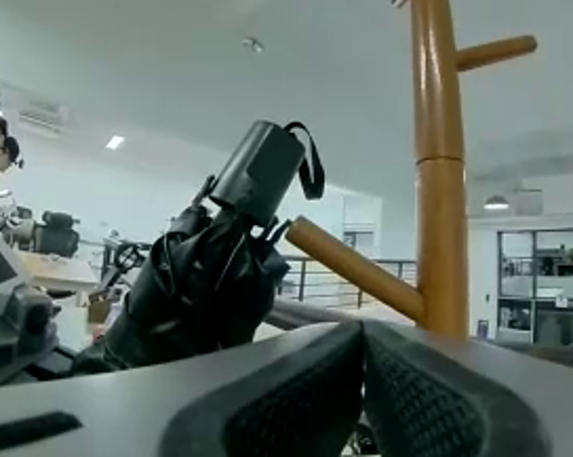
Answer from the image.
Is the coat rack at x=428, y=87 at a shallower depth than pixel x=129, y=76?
Yes
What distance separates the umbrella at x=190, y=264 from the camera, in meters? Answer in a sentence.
The umbrella at x=190, y=264 appears at a camera distance of 0.155 meters.
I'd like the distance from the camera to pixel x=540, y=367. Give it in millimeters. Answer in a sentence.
In camera coordinates, pixel x=540, y=367 has a depth of 65 millimeters.
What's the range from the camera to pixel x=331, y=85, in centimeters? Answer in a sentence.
The distance between the lens and pixel x=331, y=85 is 405.3 centimeters.
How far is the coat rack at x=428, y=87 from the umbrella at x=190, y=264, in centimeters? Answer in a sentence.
distance from the coat rack at x=428, y=87 to the umbrella at x=190, y=264 is roughly 17.1 centimeters
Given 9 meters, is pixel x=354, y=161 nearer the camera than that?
Yes
